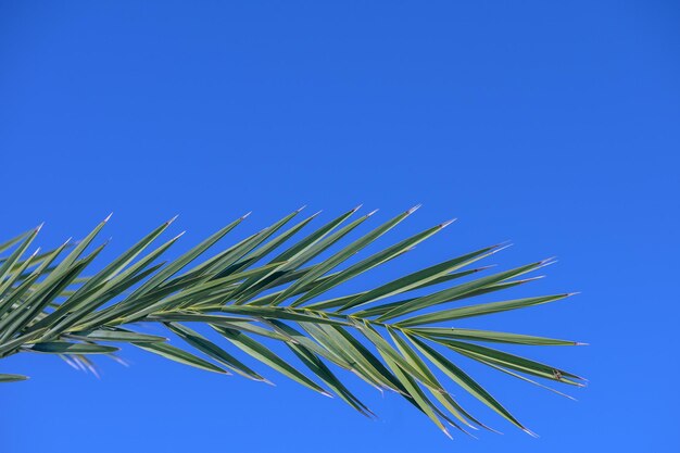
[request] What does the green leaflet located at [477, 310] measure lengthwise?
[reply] 0.29 m
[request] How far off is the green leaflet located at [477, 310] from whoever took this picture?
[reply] 1.90 m
